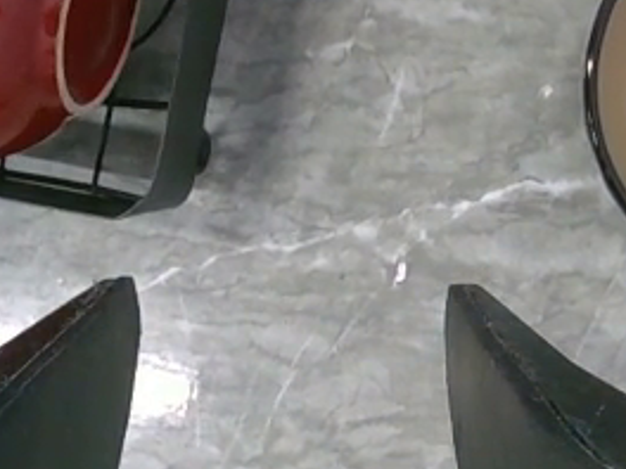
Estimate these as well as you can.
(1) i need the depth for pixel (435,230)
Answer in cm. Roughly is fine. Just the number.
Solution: 34
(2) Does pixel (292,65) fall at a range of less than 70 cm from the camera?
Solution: Yes.
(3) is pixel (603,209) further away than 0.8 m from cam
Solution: No.
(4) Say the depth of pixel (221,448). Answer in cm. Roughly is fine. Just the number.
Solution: 36
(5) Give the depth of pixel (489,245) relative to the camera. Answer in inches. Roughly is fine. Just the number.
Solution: 13
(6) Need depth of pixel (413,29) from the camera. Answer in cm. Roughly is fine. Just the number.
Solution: 33
